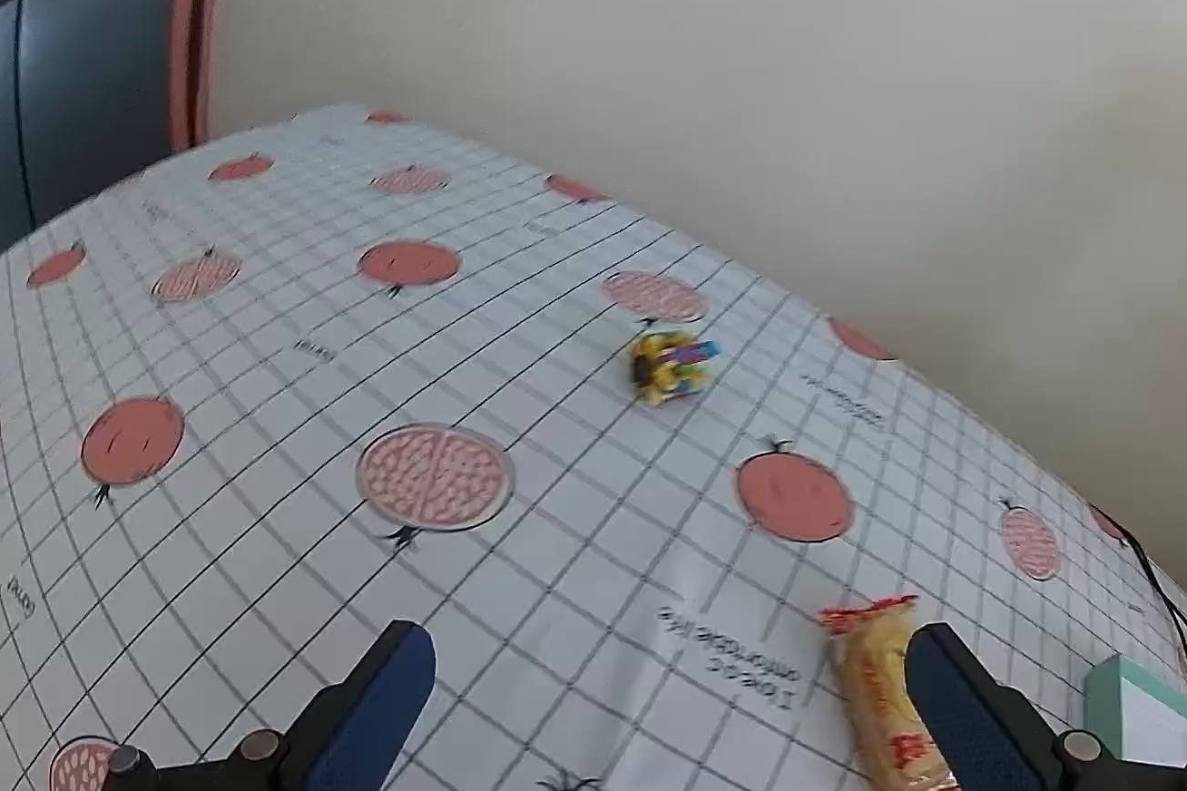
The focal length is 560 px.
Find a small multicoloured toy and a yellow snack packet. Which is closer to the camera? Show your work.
Small multicoloured toy: pixel (666, 362), depth ≈ 28.4 cm
Yellow snack packet: pixel (913, 779), depth ≈ 18.3 cm
Compare the depths: 18.3 < 28.4
Closer to the camera: yellow snack packet
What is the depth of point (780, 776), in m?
0.19
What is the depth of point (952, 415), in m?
0.41
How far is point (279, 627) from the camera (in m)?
0.17
